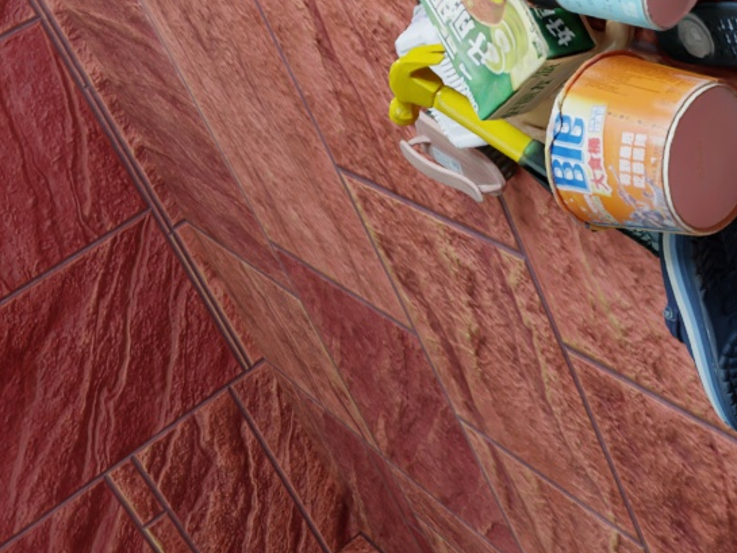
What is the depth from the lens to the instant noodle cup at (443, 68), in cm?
129.9
